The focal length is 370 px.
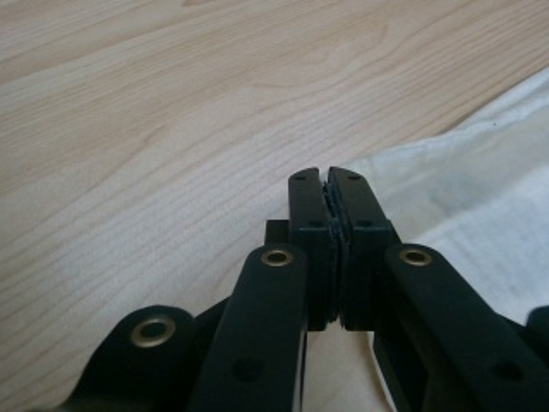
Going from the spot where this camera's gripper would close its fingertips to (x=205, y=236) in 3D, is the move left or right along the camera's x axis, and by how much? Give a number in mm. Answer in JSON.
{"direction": "left", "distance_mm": 43}

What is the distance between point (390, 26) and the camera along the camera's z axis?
0.615ft

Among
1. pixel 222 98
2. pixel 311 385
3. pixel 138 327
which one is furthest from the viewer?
pixel 222 98

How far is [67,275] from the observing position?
0.137 metres

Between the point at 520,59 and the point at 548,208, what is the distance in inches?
3.26

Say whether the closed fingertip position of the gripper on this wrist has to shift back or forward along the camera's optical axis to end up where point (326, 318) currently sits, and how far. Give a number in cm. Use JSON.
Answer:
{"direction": "back", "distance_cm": 2.5}

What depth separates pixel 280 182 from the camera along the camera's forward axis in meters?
0.152

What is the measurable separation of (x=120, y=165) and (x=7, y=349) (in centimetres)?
7.4

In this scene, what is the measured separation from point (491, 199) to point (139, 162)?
5.74 inches

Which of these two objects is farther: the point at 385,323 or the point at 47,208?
the point at 47,208

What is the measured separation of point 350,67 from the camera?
0.578 ft

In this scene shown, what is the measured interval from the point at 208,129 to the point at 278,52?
5.4cm

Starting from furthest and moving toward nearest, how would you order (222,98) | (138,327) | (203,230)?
(222,98) → (203,230) → (138,327)

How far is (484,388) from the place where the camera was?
4.5 centimetres

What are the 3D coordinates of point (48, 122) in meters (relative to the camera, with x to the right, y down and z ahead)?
(-0.095, -0.035, 0.163)

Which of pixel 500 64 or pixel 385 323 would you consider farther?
pixel 500 64

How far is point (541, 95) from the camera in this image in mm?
171

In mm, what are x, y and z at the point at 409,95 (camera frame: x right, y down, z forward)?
(63, -52, 170)

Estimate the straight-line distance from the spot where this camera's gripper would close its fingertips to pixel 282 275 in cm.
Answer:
4.4

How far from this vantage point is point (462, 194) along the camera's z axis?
0.150 meters

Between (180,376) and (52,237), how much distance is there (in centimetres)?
11.2

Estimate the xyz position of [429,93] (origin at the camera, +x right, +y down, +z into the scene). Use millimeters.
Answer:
(73, -53, 171)

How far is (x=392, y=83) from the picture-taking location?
0.567 ft

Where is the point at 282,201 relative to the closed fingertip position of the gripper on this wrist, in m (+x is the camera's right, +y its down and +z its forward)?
(-0.013, -0.004, 0.038)

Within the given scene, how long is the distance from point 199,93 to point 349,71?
0.070m

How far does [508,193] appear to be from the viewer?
5.92 inches

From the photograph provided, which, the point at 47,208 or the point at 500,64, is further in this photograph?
the point at 500,64
